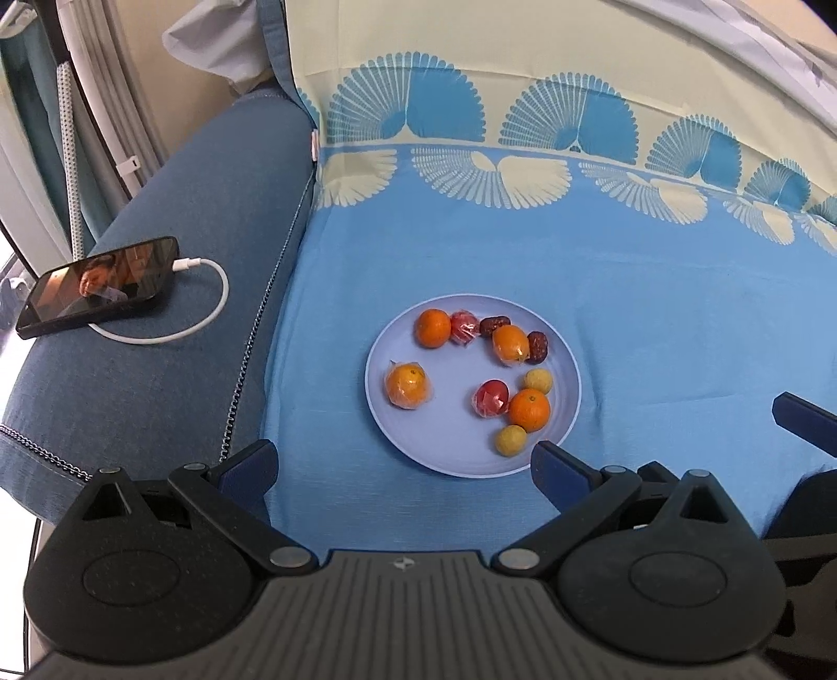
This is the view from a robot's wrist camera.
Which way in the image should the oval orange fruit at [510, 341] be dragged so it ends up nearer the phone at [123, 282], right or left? Left
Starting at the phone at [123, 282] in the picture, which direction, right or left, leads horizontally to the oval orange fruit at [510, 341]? Right
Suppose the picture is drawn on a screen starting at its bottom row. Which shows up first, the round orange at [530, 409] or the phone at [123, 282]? The round orange
